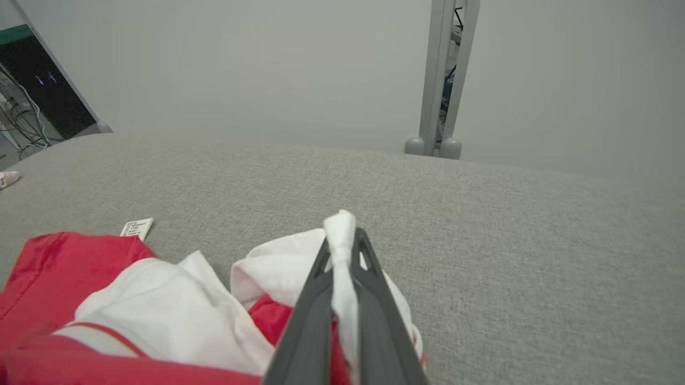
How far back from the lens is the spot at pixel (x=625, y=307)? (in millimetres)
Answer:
141 millimetres.
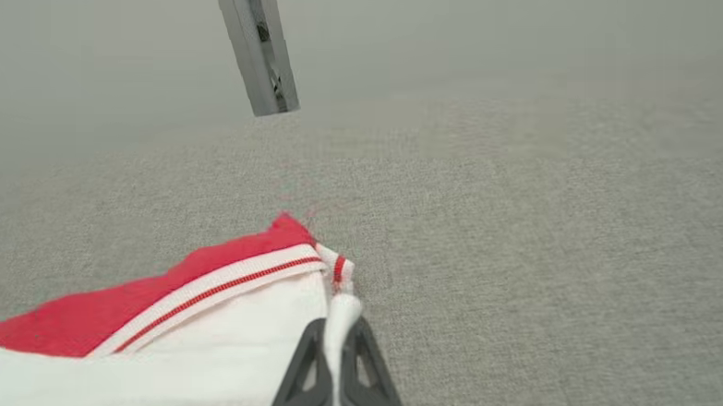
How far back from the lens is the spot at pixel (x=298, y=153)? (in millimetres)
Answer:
301 millimetres.
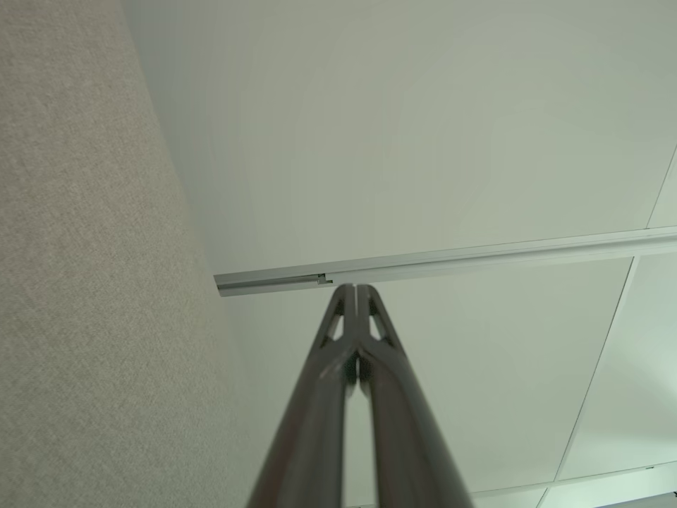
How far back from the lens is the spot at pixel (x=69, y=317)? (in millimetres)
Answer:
199 millimetres.
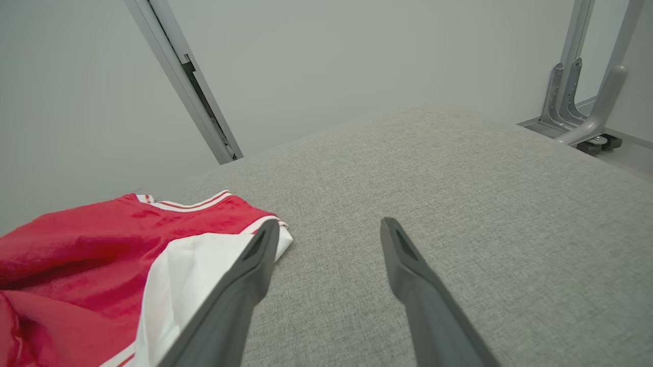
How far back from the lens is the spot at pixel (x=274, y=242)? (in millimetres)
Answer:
95 millimetres.
